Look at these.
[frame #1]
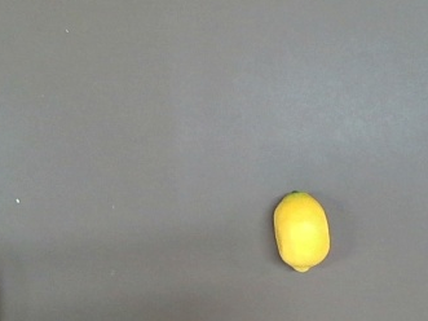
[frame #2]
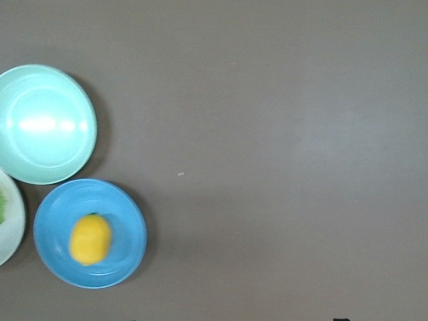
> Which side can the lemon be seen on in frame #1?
Right
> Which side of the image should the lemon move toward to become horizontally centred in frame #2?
Right
